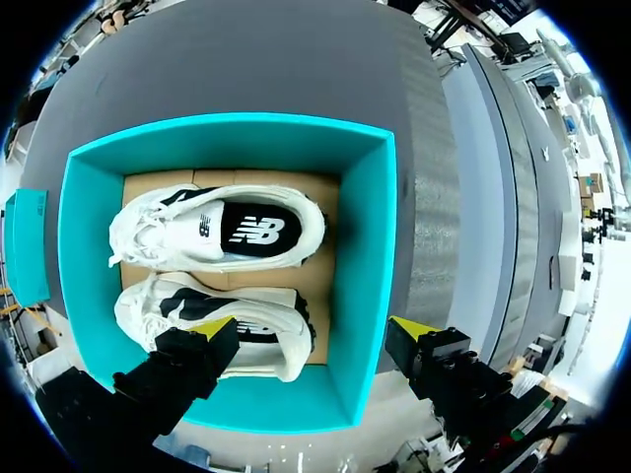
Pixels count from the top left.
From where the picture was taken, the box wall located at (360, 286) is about 193 mm away.
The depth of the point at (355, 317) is 199 mm.
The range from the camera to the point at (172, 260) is 161 mm.
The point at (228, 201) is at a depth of 207 mm.
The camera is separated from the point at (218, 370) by 76 mm.
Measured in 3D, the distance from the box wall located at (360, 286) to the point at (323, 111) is 258 mm.
